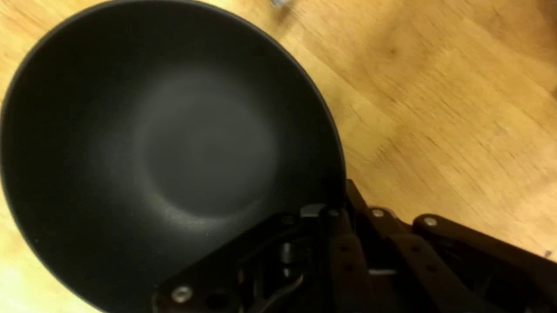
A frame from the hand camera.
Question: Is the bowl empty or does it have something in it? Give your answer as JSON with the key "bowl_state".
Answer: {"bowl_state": "empty"}

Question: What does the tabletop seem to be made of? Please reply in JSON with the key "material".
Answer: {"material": "wood"}

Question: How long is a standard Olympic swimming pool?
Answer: A standard Olympic swimming pool is 50 metres long.

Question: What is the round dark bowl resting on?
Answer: The bowl is resting on a light wooden surface.

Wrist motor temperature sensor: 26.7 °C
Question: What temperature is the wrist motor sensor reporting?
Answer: The wrist motor sensor is reporting 26.7 °C.

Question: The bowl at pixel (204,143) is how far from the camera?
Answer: 19.3cm.

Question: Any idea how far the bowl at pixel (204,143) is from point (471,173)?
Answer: 18.0cm.

